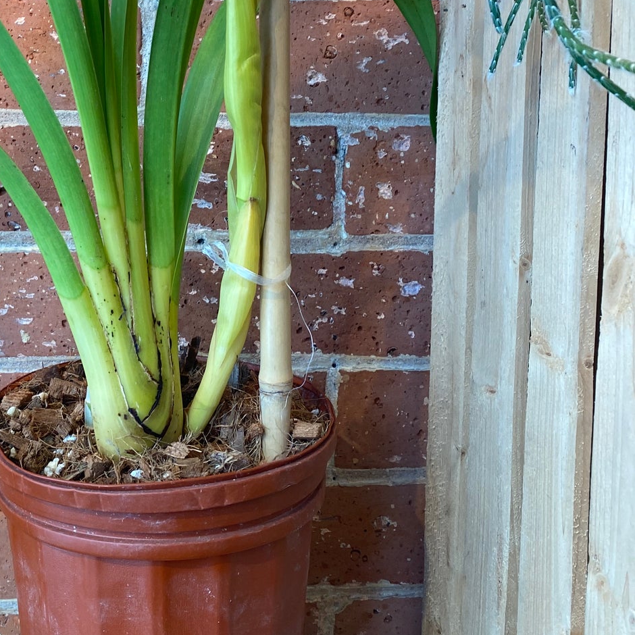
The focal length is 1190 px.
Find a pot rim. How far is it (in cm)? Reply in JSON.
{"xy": [172, 481], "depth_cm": 52.6}
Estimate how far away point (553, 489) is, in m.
0.558
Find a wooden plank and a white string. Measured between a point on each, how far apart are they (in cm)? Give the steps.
Wooden plank: at (560, 437), depth ≈ 55.1 cm
White string: at (261, 279), depth ≈ 55.2 cm
Offset across the image ≈ 15.6 cm
Depth offset = 55.2 − 55.1 = 0.1 cm
Distance = √(offset across the image² + depth offset²) = √(15.6² + 0.1²) = 15.6 cm
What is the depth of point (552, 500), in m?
0.559
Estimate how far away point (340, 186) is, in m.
0.701
